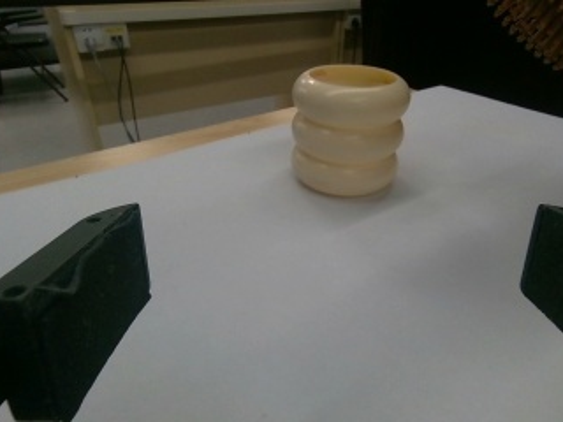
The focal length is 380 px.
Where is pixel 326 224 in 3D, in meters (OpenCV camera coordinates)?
(0.038, 0.011, 0.321)

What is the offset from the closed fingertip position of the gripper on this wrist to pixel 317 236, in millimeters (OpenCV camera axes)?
(16, 18, 195)

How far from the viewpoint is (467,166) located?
407 mm

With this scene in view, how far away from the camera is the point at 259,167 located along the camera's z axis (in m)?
0.409

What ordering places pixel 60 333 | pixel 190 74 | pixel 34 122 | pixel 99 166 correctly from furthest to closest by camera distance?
pixel 34 122
pixel 190 74
pixel 99 166
pixel 60 333

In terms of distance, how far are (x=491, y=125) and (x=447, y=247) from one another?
0.297 m

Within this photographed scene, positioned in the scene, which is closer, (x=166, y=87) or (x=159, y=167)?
(x=159, y=167)

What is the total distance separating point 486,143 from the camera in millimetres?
455

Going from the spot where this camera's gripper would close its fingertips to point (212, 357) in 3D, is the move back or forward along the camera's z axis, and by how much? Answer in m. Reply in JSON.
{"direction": "forward", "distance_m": 0.102}

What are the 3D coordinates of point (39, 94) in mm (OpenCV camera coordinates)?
(-1883, -913, 3015)

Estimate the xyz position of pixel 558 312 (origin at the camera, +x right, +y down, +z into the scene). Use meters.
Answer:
(0.062, 0.023, 0.083)

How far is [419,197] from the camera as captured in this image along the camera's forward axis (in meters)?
0.354

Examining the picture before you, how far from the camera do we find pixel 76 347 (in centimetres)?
6.6

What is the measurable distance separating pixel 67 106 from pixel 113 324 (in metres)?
3.130

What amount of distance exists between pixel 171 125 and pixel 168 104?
9.1cm

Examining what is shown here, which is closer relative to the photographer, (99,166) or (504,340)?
(504,340)

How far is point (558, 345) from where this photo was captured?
216 millimetres

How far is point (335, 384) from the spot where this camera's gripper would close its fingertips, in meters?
0.126

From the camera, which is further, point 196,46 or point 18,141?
point 18,141

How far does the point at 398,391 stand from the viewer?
0.640 ft

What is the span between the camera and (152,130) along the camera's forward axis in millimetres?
1580

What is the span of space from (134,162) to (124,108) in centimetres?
120.5

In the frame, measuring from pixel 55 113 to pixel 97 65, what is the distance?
152.9cm

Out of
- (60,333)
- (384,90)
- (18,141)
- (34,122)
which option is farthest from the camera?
(34,122)

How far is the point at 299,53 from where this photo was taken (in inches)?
68.22

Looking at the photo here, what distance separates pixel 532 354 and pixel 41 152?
2438mm

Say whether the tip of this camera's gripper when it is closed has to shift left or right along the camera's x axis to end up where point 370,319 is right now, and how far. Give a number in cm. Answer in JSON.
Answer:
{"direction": "right", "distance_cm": 4.2}
